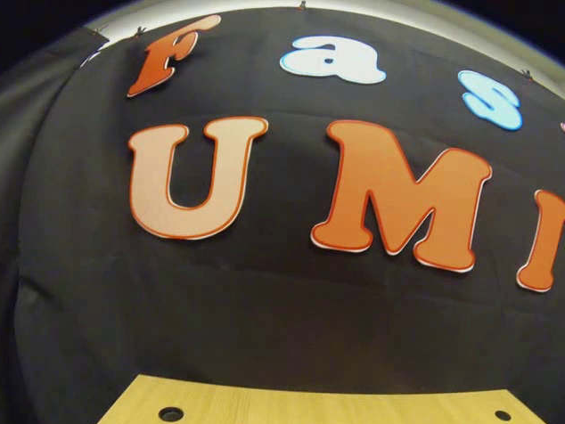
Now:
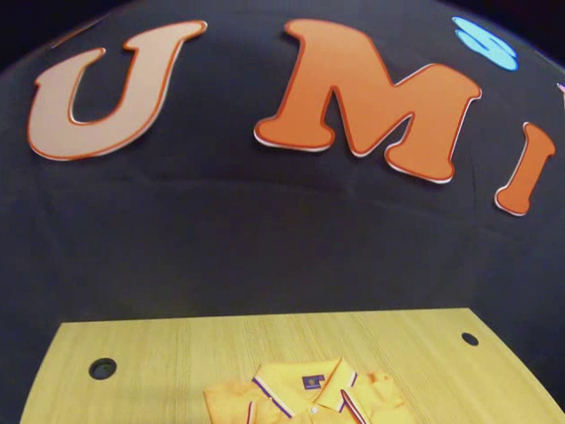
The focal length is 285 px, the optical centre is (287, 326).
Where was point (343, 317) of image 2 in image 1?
[385, 397]
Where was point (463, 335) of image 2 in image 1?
[497, 412]
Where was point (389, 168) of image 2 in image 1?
[418, 263]
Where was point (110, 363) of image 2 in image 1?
[178, 412]
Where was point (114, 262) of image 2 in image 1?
[195, 332]
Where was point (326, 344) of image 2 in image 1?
[366, 419]
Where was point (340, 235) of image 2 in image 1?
[382, 324]
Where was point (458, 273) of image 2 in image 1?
[490, 354]
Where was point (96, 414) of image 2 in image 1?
out of view
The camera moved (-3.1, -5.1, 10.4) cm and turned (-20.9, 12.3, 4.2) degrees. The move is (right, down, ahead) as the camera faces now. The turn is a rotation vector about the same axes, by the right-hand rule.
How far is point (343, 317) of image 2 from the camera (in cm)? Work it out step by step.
Match in image 1: (385, 397)
Lens distortion: too large to triangulate
Estimated depth ~ 68.3 cm
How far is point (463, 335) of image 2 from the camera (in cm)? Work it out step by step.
Match in image 1: (497, 412)
Lens distortion: too large to triangulate
Estimated depth ~ 65.6 cm
